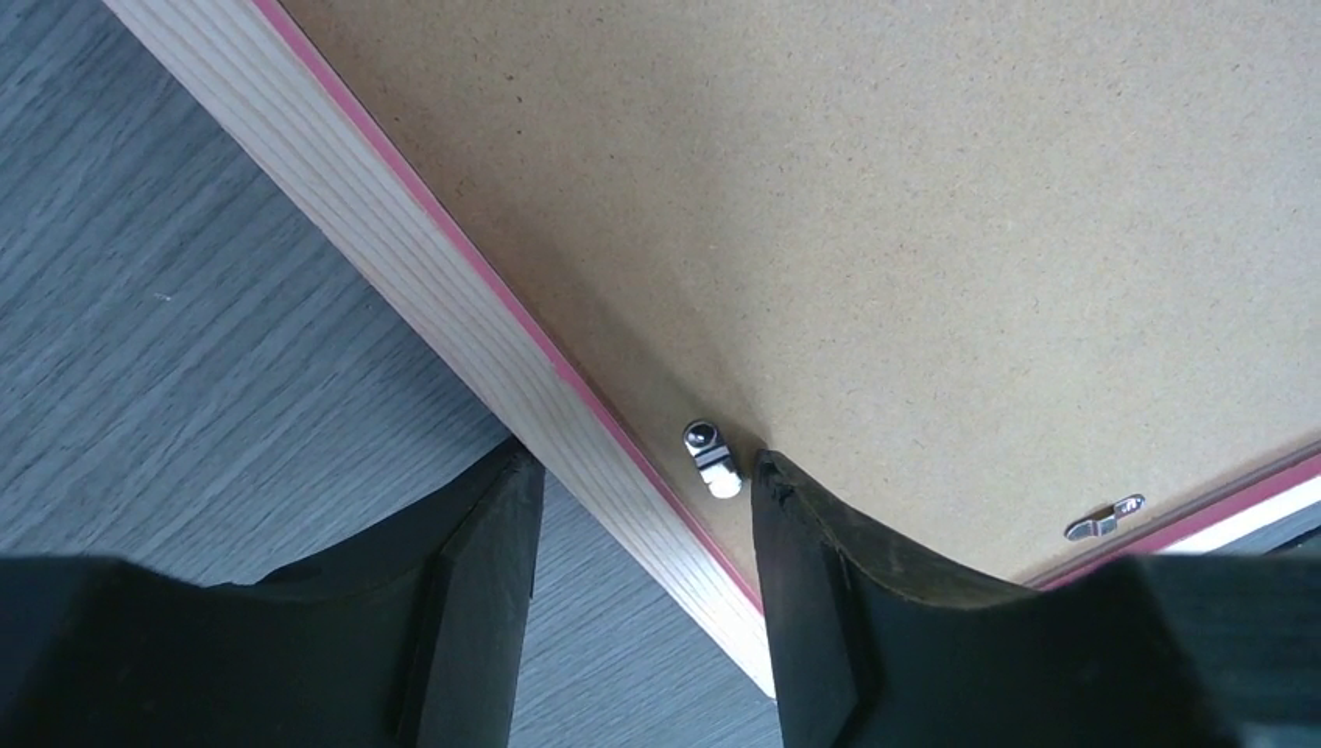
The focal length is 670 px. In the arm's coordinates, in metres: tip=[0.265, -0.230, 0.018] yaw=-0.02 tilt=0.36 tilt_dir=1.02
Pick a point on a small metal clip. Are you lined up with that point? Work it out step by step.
Small metal clip: pixel (1099, 522)
Where the gripper would land: (646, 457)
Offset right in the image ~ 0.140 m
Offset up in the image ~ -0.050 m
Image right, in the arm's axes = (cos(yaw), sin(yaw)) = (cos(-0.02), sin(-0.02)) = (1.000, -0.020)
Image up, in the arm's axes = (-sin(yaw), cos(yaw)) = (0.020, 1.000)
Move = offset right * image right + offset up * image up = 0.140 * (1.000, -0.020) + (-0.050) * (0.020, 1.000) = (0.139, -0.053) m
Target = tip + move = (0.265, -0.230) + (0.139, -0.053) = (0.404, -0.283) m
Length of the move = sqrt(0.139**2 + (-0.053)**2) = 0.149 m
Lined up (within 0.02 m)? 0.149 >= 0.02, so no
